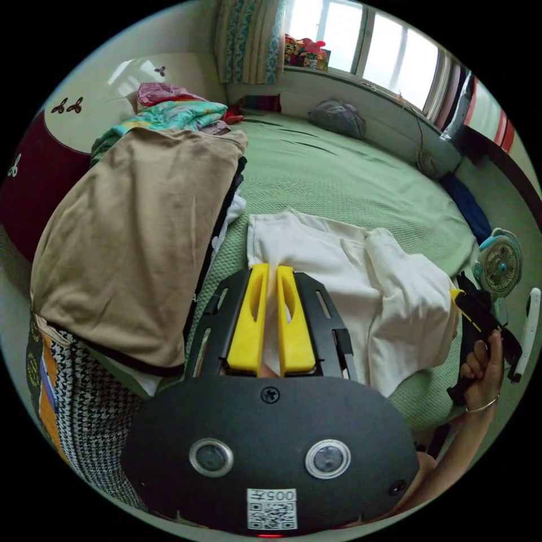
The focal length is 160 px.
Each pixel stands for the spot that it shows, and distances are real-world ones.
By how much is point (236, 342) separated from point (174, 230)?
142mm

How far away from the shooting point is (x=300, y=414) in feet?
0.133

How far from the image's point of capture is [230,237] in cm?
25.0

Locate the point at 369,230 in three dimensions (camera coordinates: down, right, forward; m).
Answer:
(-0.093, 0.203, 0.288)

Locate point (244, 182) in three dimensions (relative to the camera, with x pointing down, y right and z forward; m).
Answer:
(-0.210, -0.065, 0.324)

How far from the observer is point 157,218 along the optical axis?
140 millimetres

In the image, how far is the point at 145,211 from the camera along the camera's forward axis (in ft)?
0.434

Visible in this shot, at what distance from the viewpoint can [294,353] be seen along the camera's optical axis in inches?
2.60

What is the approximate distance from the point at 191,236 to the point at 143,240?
5.4 cm

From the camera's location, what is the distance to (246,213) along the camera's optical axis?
0.270 metres

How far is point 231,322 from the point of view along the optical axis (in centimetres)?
7.8

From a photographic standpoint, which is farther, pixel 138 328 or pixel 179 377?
pixel 179 377

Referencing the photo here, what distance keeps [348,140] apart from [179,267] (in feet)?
3.411

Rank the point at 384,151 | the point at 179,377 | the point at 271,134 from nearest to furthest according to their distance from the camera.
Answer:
the point at 179,377, the point at 271,134, the point at 384,151

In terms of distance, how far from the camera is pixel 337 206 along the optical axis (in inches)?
12.26

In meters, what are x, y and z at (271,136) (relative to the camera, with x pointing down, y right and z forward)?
(-0.570, -0.003, 0.511)

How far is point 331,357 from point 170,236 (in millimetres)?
176

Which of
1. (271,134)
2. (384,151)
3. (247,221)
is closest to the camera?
(247,221)

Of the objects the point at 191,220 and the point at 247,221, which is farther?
the point at 247,221

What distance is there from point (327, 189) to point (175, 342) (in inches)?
16.31

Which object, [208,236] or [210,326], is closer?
[210,326]

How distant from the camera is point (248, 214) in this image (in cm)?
27.0

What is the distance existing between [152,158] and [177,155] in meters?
0.037
